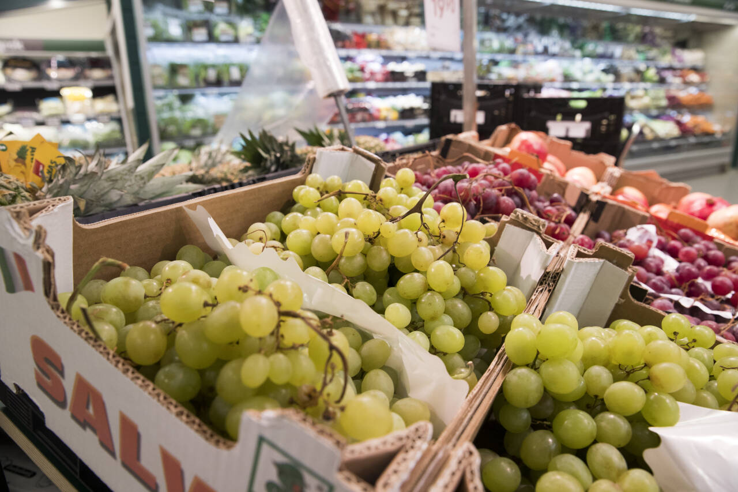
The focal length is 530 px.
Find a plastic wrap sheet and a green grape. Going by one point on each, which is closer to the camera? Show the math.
Plastic wrap sheet: at (358, 312), depth ~ 33.7 cm
Green grape: at (365, 418), depth ~ 26.8 cm
Compare the depths: 26.8 < 33.7
Closer to the camera: green grape
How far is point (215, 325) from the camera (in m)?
0.29
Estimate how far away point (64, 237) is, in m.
0.34
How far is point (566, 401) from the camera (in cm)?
34.5
